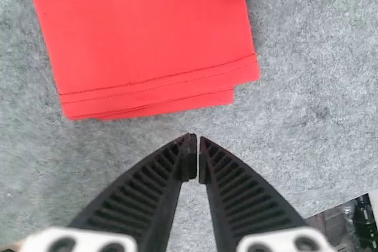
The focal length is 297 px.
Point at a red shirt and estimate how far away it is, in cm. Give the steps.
Position in the image: (138, 15)
Edge pixels: (43, 32), (245, 1)
Size in the image = sqrt((245 - 43)^2 + (32 - 1)^2) = 204 px
Physical size ≈ 14.8 cm
Distance from the camera = focal length * physical size / size in the image = 297 * 14.8 / 204 = 21.5 cm
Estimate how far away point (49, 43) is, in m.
0.217
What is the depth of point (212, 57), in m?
0.223
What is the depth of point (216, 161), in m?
0.120
